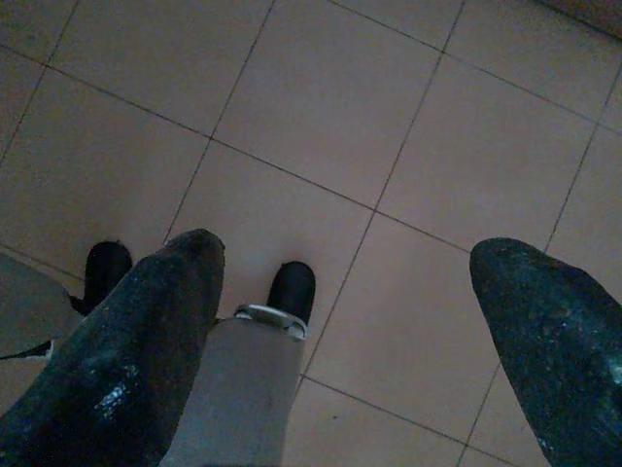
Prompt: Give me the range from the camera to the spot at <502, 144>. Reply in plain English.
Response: From the lens, the spot at <502, 144> is about 66.6 centimetres away.

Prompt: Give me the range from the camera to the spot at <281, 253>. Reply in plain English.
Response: From the lens, the spot at <281, 253> is about 65.1 centimetres away.

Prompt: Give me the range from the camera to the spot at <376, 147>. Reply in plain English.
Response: From the lens, the spot at <376, 147> is about 65.8 centimetres away.

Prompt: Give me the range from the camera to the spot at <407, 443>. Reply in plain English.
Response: From the lens, the spot at <407, 443> is about 64.8 centimetres away.

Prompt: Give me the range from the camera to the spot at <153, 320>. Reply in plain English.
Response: From the lens, the spot at <153, 320> is about 6.3 centimetres away.

